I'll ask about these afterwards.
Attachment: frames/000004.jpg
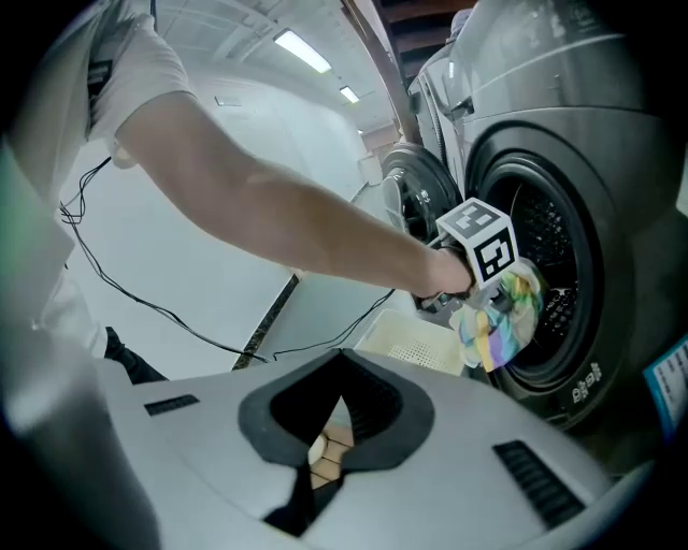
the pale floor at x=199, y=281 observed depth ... 0.76 m
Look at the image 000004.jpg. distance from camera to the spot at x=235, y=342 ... 0.90 m
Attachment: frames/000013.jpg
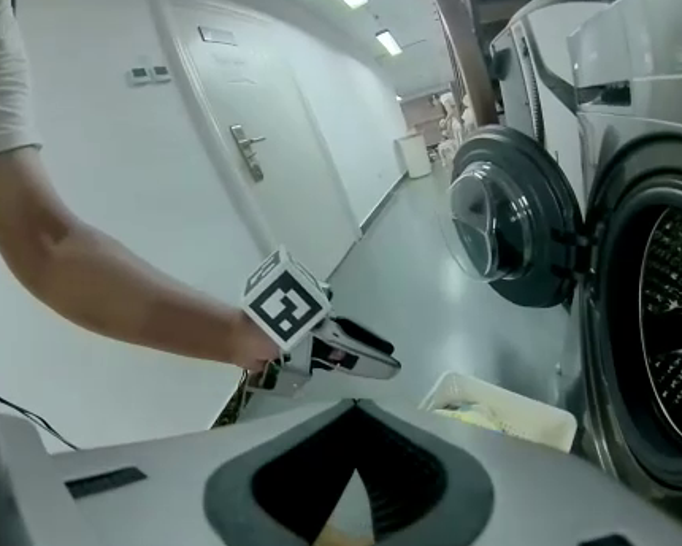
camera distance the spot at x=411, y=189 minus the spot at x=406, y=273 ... 1.88 m
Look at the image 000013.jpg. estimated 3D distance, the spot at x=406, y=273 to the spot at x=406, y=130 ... 4.61 m
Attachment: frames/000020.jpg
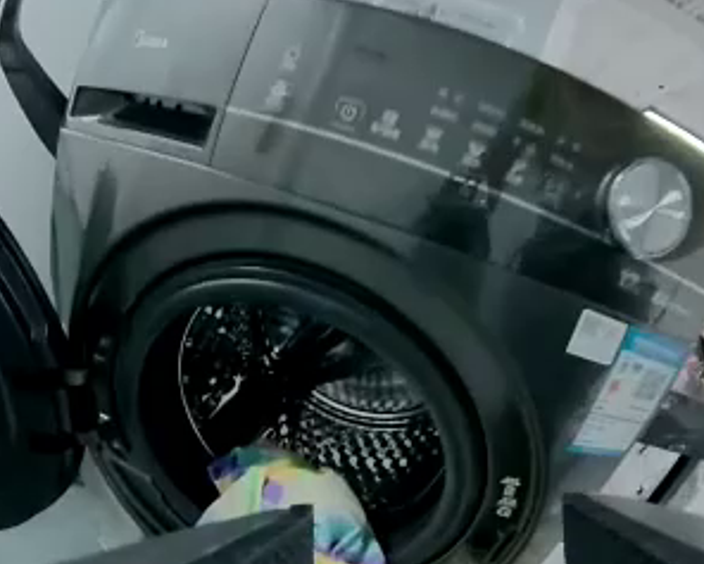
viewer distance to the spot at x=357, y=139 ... 0.22 m
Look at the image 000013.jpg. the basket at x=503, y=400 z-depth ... 0.49 m
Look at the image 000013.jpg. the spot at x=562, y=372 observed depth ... 0.52 m
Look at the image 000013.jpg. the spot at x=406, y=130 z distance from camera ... 4.70 m
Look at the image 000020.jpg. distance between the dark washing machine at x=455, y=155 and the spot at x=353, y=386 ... 0.67 m
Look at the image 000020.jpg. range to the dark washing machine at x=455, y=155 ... 0.21 m
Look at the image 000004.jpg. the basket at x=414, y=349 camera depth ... 0.62 m
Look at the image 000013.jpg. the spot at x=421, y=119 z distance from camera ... 4.52 m
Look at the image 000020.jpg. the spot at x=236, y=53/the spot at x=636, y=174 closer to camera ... the spot at x=636, y=174
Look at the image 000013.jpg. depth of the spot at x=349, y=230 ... 2.15 m
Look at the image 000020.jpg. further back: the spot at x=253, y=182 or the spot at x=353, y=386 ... the spot at x=353, y=386
